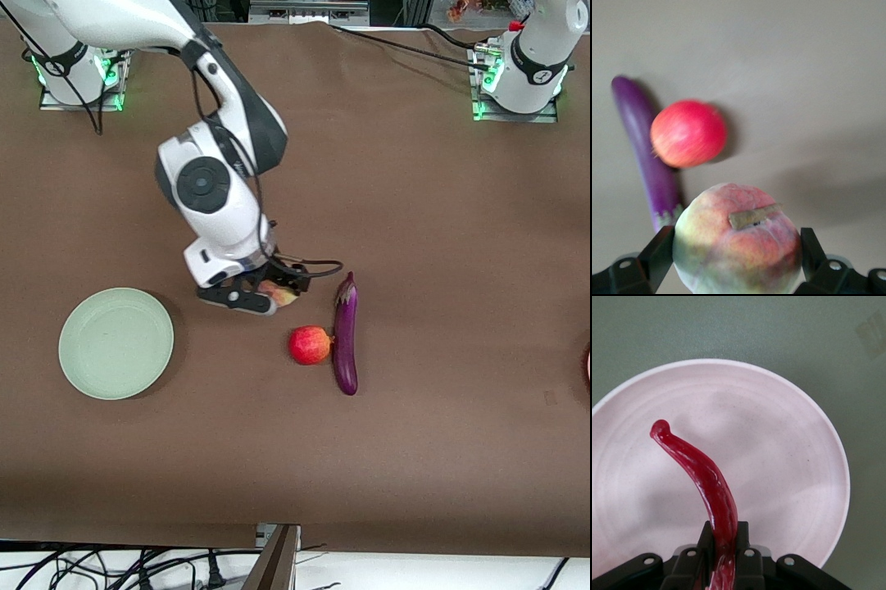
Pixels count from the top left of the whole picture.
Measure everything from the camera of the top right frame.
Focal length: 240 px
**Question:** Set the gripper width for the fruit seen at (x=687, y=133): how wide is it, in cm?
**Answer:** ~7.9 cm.

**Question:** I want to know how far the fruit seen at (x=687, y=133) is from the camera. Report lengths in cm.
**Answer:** ~23.6 cm.

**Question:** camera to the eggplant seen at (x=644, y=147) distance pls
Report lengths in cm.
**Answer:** ~28.4 cm.

